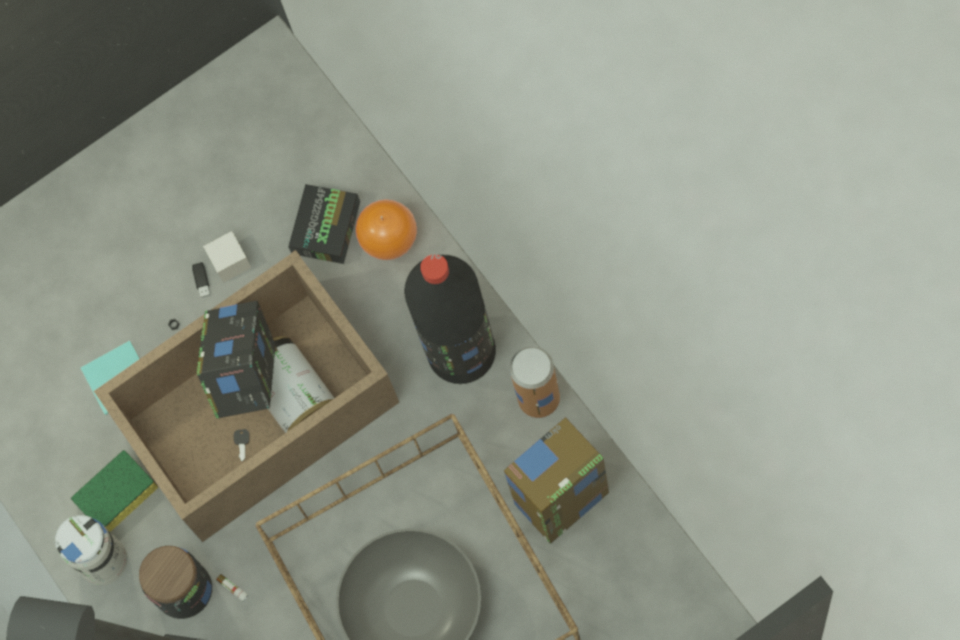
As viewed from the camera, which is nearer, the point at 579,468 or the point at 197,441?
the point at 579,468

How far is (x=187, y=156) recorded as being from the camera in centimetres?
305.2

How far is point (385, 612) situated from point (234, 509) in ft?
0.738

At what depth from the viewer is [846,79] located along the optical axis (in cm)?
369.5

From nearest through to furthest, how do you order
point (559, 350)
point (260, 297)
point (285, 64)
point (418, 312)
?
point (418, 312) < point (260, 297) < point (285, 64) < point (559, 350)

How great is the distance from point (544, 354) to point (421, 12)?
1.172m

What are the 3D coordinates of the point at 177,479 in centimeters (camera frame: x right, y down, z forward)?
(-37.8, 19.9, 290.8)

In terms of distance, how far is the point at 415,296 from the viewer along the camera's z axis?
2.687m

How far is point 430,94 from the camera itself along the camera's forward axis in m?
3.753

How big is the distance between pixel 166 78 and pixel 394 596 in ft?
2.478

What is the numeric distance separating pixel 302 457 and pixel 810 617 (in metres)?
0.767

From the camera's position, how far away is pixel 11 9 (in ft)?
8.863

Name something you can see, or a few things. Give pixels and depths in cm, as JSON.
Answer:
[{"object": "cube", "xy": [227, 257], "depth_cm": 295.7}, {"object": "plug", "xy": [201, 279], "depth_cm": 298.4}]

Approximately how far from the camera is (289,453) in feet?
9.238

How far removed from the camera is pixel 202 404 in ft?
9.635

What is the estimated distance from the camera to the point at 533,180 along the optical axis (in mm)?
3689

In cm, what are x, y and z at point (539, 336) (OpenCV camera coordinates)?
(9.2, 2.6, 360.5)

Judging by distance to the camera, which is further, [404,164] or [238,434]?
[404,164]
